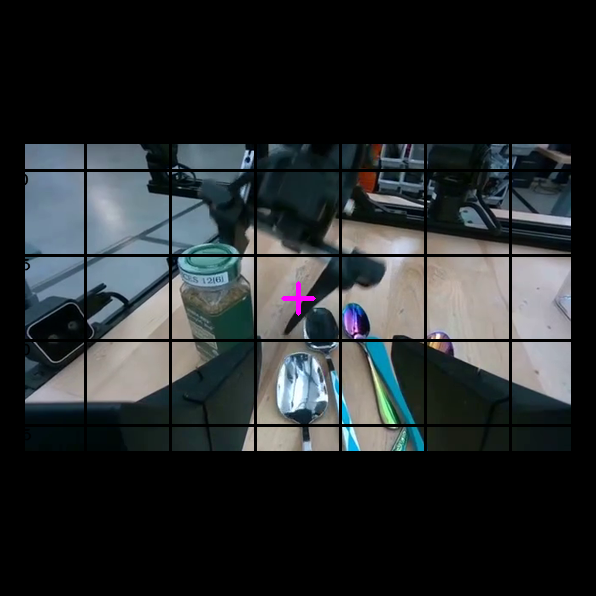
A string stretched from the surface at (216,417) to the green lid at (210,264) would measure 14.8 centimetres.
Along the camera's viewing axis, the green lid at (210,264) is 19.5 centimetres out.
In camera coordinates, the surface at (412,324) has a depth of 30.9 centimetres.
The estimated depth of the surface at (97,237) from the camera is 217.2 centimetres.
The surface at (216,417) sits 6.4 centimetres from the camera.
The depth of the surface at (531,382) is 25.1 centimetres.
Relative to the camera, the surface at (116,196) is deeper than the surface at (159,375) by 266.6 centimetres.
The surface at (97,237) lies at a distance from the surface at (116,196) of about 101.5 centimetres.
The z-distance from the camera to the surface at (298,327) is 29.9 centimetres.
